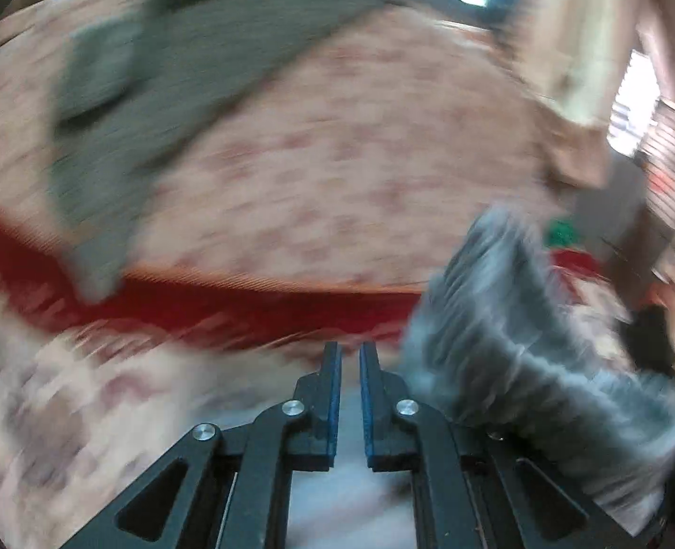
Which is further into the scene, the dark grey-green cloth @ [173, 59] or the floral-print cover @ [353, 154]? Of the dark grey-green cloth @ [173, 59] and the floral-print cover @ [353, 154], the one with the larger depth is the floral-print cover.
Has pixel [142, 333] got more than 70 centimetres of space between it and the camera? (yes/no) no
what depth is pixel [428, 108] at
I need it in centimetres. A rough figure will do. Pixel [428, 108] lies at roughly 43 centimetres from the camera.
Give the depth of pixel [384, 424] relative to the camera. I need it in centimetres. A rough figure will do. Relative to the camera, pixel [384, 424] sits at a depth of 8 centimetres.
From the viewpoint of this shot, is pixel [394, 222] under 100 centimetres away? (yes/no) yes
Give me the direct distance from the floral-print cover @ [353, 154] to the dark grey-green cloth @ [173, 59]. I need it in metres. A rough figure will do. The distance from the floral-print cover @ [353, 154] to the dark grey-green cloth @ [173, 59] is 0.30 metres.
